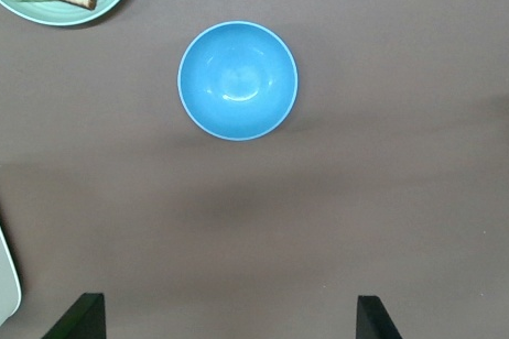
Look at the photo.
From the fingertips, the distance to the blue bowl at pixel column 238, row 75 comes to three hundred seventy-six millimetres.
